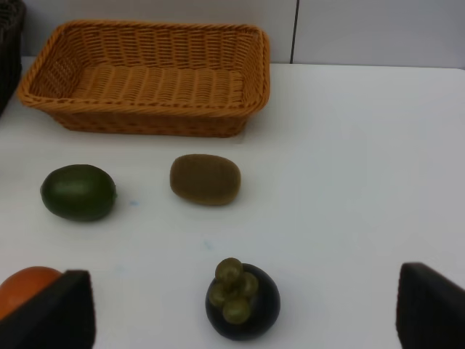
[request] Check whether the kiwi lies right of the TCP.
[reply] no
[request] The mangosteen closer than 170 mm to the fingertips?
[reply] no
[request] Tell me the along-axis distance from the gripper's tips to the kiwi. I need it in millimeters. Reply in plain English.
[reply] Depth-wise, along the approach, the kiwi lies in front of the fingers by 321 mm.
